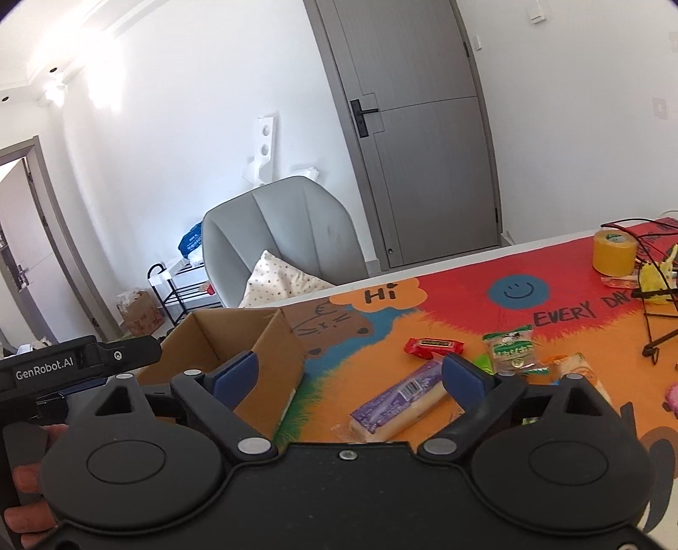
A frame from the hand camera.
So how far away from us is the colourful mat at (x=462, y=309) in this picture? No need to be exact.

41 cm

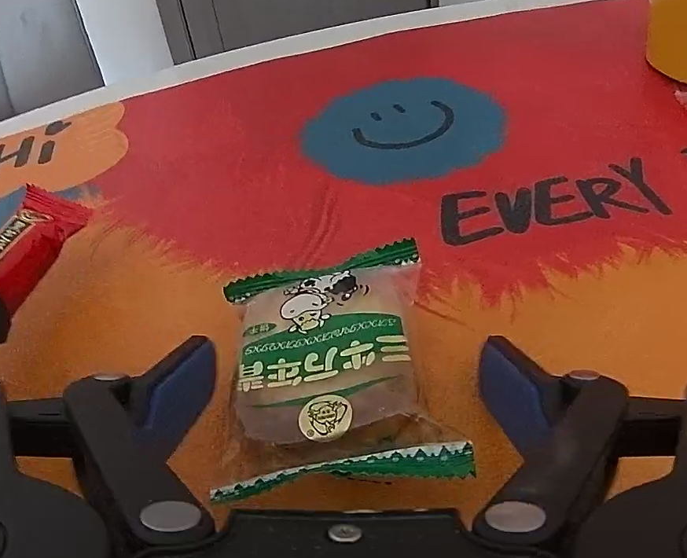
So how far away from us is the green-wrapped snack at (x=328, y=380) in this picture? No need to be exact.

14 cm

